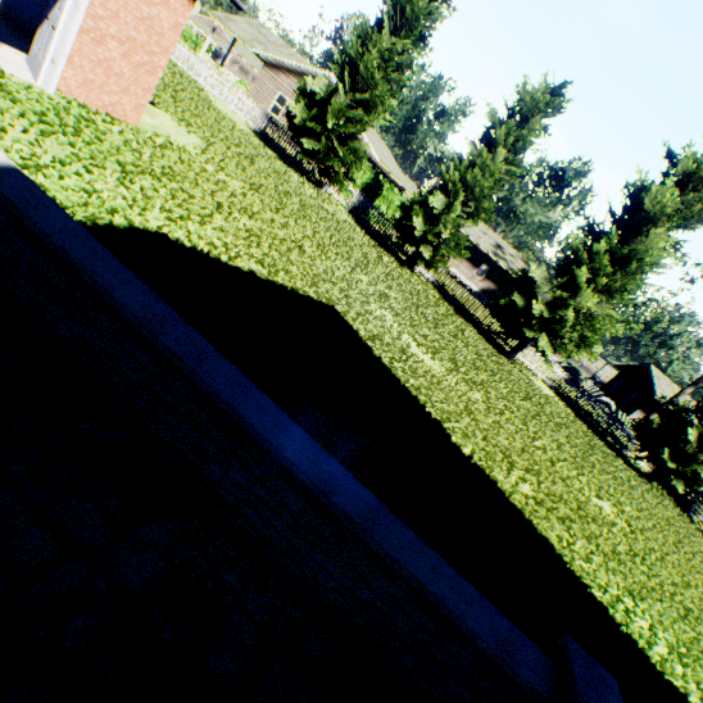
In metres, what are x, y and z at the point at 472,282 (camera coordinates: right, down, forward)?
(13.15, -7.39, 44.69)

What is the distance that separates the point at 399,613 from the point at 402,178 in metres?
47.0

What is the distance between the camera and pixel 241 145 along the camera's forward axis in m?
16.8

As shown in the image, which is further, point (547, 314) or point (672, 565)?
point (547, 314)

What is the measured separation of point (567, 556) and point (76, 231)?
25.3 ft

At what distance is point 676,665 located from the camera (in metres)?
6.23

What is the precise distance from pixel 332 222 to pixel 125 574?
52.8ft

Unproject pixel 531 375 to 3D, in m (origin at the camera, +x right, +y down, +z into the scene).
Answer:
(10.35, 1.39, 23.50)

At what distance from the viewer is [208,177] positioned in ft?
31.7

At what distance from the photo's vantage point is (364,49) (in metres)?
19.5

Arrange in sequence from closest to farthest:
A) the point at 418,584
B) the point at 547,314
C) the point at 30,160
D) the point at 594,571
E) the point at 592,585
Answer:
the point at 418,584 → the point at 30,160 → the point at 592,585 → the point at 594,571 → the point at 547,314

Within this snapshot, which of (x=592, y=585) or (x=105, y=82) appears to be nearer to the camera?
(x=592, y=585)

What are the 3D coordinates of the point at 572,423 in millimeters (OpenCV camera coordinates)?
(10160, 3345, 18721)

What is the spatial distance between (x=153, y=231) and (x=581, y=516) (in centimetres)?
963

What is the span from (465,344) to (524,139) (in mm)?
10712

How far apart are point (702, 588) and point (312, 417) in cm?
1296

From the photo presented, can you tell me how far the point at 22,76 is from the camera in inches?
286

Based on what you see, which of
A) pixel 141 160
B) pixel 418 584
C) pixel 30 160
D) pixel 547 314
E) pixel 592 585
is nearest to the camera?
pixel 418 584

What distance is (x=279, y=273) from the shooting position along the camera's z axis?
304 inches

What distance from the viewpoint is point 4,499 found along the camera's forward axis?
2.11 meters

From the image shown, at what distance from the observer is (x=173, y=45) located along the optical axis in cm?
864

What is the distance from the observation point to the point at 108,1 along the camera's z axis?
7158mm

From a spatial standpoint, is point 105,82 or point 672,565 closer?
point 105,82
